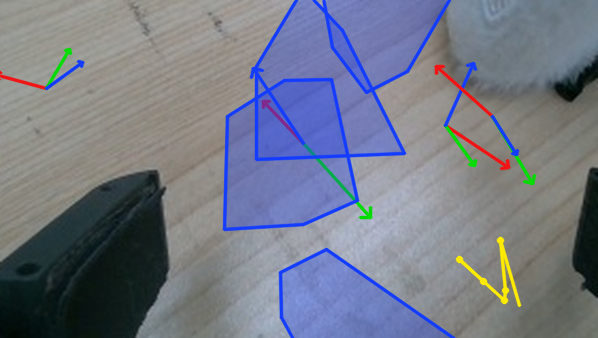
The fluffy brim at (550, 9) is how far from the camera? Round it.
12 cm

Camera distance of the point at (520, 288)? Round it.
11 cm

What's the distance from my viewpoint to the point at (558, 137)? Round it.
13 cm

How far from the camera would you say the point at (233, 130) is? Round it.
14 cm

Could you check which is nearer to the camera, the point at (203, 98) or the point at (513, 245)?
the point at (513, 245)

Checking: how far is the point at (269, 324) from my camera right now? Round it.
11 cm

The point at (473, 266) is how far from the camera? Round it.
12 cm

